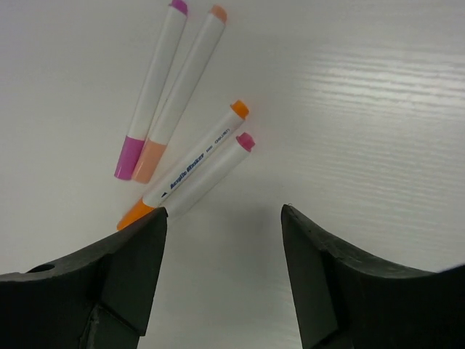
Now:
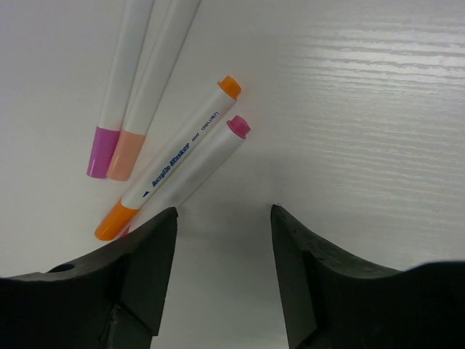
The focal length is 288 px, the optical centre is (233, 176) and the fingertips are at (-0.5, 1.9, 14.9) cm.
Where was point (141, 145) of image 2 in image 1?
[162, 153]
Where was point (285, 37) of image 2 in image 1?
[286, 71]
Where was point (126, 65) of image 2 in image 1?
[154, 87]
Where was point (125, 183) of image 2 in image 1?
[146, 185]
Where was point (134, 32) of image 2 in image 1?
[163, 61]
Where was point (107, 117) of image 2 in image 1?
[136, 129]
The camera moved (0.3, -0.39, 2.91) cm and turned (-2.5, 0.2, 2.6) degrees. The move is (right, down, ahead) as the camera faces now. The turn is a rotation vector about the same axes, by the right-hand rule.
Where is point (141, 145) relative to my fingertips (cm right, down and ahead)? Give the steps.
In image 1: (162, 153)
Lens distortion: small
Corrected for the turn = (162, 153) rotated by (2.5, -0.2, -2.6) degrees = (159, 144)
Shift in x = 159 - 141 = 18 px
Pixels from centre = 159 - 233 = -74 px
Depth = (focal length · move right - pixels from centre · move ahead) / shift = (288 · 0.3 - (-74) · 2.91) / 18 = (86.4 - (-215.34)) / 18 = 301.74 / 18 = 16.8 cm
Right of the camera = (x - centre x) · depth / focal length = (141 - 233) · 16.8 / 288 = -5.4 cm
Down from the camera = (y - centre y) · depth / focal length = (145 - 176) · 16.8 / 288 = -1.8 cm
Offset = (right, down, depth) - fingertips = (-5.4, -1.8, 16.8) - (-0.5, 1.9, 14.9) = (-4.9, -3.7, 1.9) cm
If I closed now, would that point be between the fingertips? no
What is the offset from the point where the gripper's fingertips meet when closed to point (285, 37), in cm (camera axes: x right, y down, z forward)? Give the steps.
In image 1: (286, 71)
Lens distortion: small
Corrected for the turn = (286, 71) rotated by (2.5, -0.2, -2.6) degrees = (281, 54)
Shift in y = 54 - 37 = 17 px
Pixels from centre = 54 - 176 = -122 px
Depth = (focal length · move down - pixels from centre · move ahead) / shift = (288 · (-0.39) - (-122) · 2.91) / 17 = (-112.32 - (-355.02)) / 17 = 242.7 / 17 = 14.3 cm
Right of the camera = (x - centre x) · depth / focal length = (285 - 233) · 14.3 / 288 = 2.6 cm
Down from the camera = (y - centre y) · depth / focal length = (37 - 176) · 14.3 / 288 = -6.9 cm
Offset = (right, down, depth) - fingertips = (2.6, -6.9, 14.3) - (-0.5, 1.9, 14.9) = (3.1, -8.8, -0.6) cm
If I closed now, would that point be between the fingertips? no
